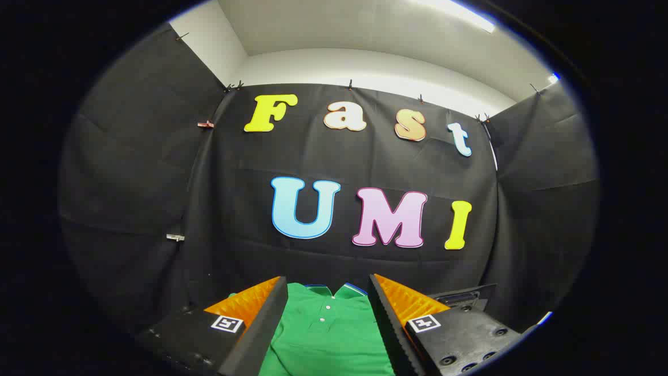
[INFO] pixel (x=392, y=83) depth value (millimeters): 1126
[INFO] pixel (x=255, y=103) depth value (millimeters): 1062
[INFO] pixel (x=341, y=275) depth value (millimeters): 837
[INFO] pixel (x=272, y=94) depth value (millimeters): 1080
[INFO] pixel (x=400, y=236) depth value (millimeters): 884
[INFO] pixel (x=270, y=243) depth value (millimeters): 875
